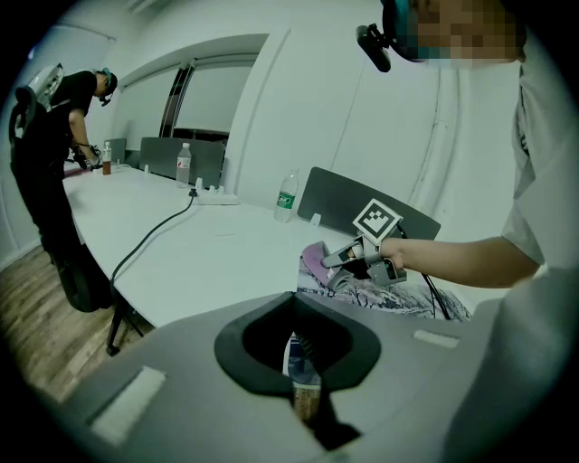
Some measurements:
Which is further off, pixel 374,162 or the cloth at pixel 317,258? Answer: pixel 374,162
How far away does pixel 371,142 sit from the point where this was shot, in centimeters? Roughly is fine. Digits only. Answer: 58
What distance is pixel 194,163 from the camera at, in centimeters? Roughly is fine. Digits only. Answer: 59
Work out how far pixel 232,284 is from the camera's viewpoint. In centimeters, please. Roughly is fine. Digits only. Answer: 22
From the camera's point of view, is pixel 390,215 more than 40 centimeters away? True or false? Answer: False
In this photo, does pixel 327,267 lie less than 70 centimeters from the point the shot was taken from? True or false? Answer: True
